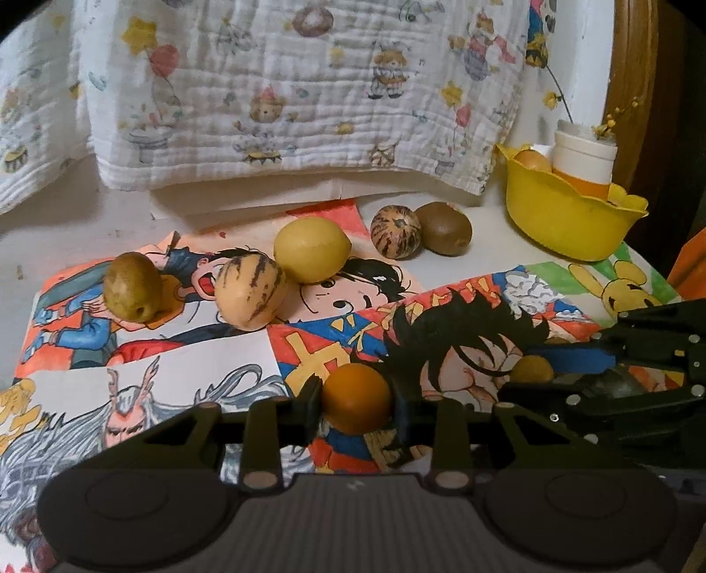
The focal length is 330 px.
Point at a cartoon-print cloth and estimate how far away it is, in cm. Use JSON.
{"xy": [175, 90], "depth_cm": 17.5}
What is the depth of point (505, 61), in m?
0.266
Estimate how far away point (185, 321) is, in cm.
23.0
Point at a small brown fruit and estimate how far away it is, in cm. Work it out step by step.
Position in the image: (396, 229)
Edge pixels: (396, 205), (396, 259)
Apparent size = 259 − 205 = 54 px
True size ≈ 5.1 cm
Depth = focal length × true size ÷ apparent size = 330 × 5.1 ÷ 54 = 31.2 cm
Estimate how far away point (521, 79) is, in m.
0.292
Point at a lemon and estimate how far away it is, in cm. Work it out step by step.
Position in the image: (312, 247)
Edge pixels: (290, 222), (332, 275)
Apparent size = √((332 − 290)² + (275 − 222)²) = 68 px
True size ≈ 5.6 cm
Depth = focal length × true size ÷ apparent size = 330 × 5.6 ÷ 68 = 27.2 cm
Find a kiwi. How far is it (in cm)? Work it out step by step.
Position in the image: (447, 231)
Edge pixels: (438, 201), (452, 255)
Apparent size = √((452 − 438)² + (255 − 201)²) = 56 px
True size ≈ 5.6 cm
Depth = focal length × true size ÷ apparent size = 330 × 5.6 ÷ 56 = 33.0 cm
